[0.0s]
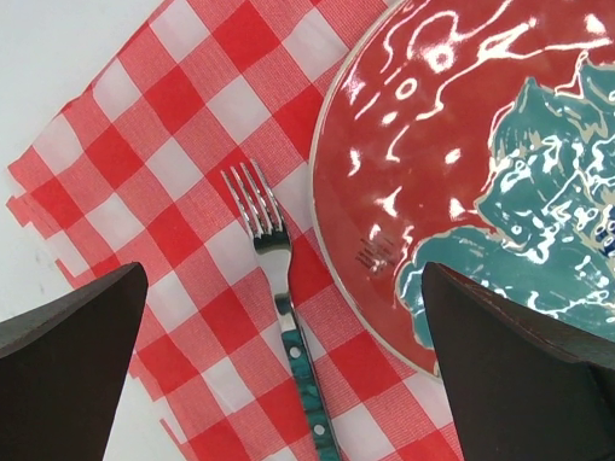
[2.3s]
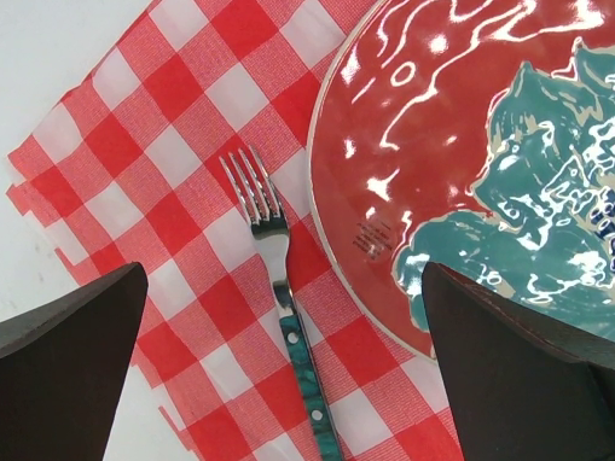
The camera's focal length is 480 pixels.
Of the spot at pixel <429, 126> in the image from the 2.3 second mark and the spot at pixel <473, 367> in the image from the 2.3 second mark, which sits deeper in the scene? The spot at pixel <429, 126> in the image from the 2.3 second mark.
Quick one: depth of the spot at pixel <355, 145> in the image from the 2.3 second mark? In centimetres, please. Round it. Maybe 25 cm.
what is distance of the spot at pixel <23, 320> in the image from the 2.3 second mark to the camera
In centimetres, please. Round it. Depth: 9 cm.
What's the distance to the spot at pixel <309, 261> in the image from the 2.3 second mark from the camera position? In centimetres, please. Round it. That's 27 cm.
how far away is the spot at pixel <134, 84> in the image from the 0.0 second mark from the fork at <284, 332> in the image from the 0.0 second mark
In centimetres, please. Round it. About 18 cm apart.
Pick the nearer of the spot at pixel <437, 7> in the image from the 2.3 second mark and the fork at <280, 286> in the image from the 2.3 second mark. The spot at pixel <437, 7> in the image from the 2.3 second mark, I think.
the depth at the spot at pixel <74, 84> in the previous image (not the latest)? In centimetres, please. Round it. Its depth is about 32 cm.
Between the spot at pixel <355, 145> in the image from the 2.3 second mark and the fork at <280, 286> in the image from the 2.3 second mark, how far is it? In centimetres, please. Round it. About 9 cm.
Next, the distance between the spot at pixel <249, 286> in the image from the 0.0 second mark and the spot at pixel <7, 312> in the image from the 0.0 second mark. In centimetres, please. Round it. Roughly 20 cm in a straight line.
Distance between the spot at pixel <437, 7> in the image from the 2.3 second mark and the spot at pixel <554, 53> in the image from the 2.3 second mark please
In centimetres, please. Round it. Around 6 cm.
